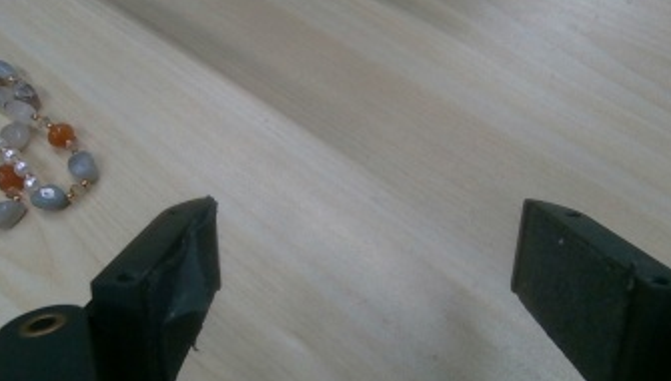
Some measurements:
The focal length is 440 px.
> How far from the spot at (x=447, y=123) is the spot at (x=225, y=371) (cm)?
10.6
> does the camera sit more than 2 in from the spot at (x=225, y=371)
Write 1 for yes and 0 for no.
1
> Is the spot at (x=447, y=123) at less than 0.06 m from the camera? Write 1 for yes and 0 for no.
0
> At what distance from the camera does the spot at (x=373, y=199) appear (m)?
0.139
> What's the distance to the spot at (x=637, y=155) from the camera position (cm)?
14.7
